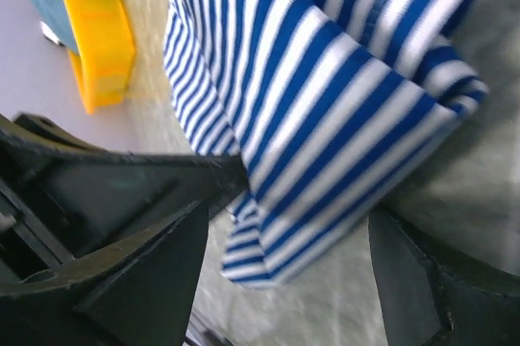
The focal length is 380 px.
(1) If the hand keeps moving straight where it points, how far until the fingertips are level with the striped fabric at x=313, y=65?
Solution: 0.008 m from the fingertips.
